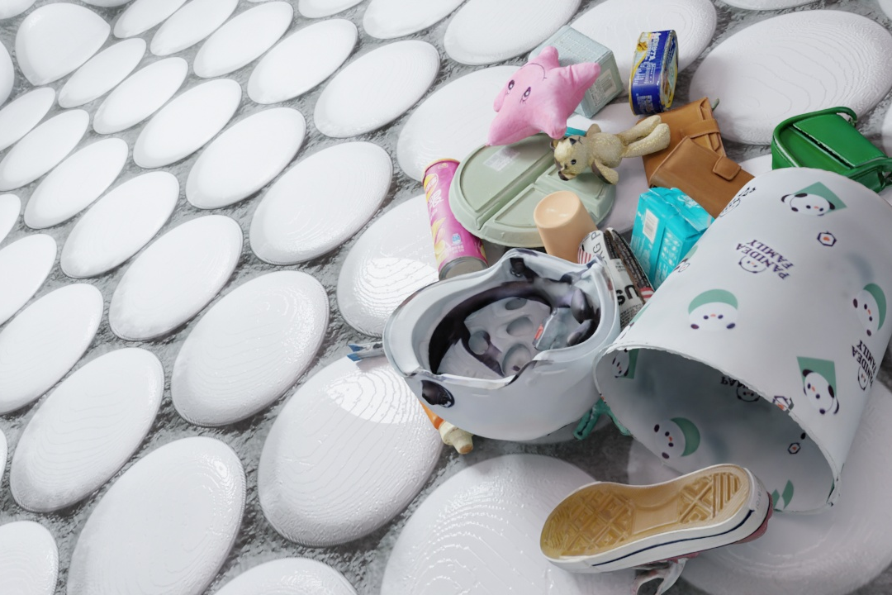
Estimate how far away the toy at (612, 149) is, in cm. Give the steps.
Opposite edges: (553, 156), (670, 139)
True span across the view: about 15.6 cm
Span in pixels = sqrt((670 - 553)^2 + (156 - 139)^2) = 118 px
Focal length: about 760 px
Depth = focal length * true span / span in pixels = 760 * 15.6 / 118 = 100.5 cm
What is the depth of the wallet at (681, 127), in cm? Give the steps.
Opposite edges: (718, 99), (648, 185)
True span across the view: about 14.9 cm
Span in pixels = sqrt((718 - 648)^2 + (185 - 99)^2) = 111 px
Depth = focal length * true span / span in pixels = 760 * 14.9 / 111 = 102.0 cm
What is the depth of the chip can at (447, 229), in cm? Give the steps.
Opposite edges: (437, 160), (465, 273)
True span across the view: about 16.3 cm
Span in pixels = sqrt((465 - 437)^2 + (273 - 160)^2) = 116 px
Depth = focal length * true span / span in pixels = 760 * 16.3 / 116 = 106.8 cm
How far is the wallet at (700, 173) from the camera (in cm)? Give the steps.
Opposite edges: (662, 152), (738, 191)
True span across the view: about 10.2 cm
Span in pixels = sqrt((738 - 662)^2 + (191 - 152)^2) = 85 px
Depth = focal length * true span / span in pixels = 760 * 10.2 / 85 = 91.2 cm
